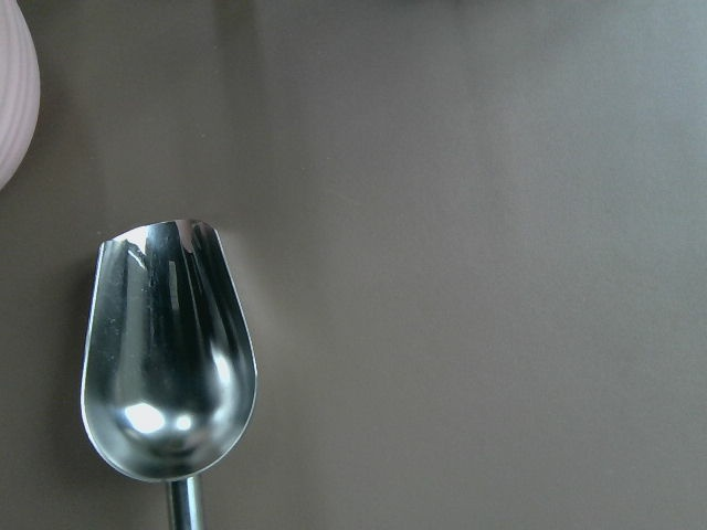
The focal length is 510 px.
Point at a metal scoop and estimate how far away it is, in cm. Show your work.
Location: (166, 354)
Edges: (169, 222), (169, 500)
Span in pixels = 500 - 222 = 278 px
True span ≈ 16.4 cm
Distance from the camera = focal length · true span / span in pixels = 510 · 16.4 / 278 = 30.1 cm
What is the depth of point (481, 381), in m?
0.316
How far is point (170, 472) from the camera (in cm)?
28.5
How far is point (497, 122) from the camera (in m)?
0.319
